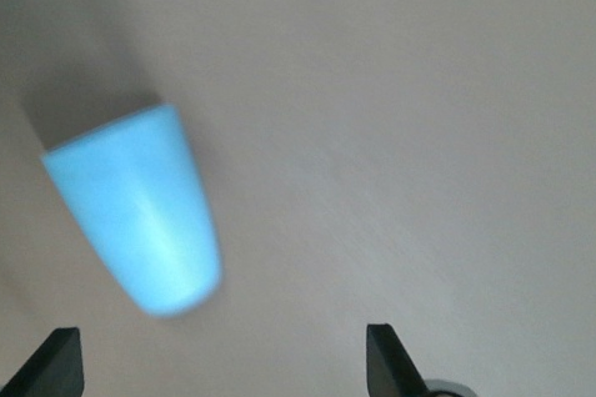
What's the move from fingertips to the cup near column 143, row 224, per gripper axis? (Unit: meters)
0.05 meters to the left, 0.01 meters up and 0.09 meters forward to get there.

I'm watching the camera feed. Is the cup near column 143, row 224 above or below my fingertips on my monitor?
The cup near column 143, row 224 appears above the fingertips in the picture.

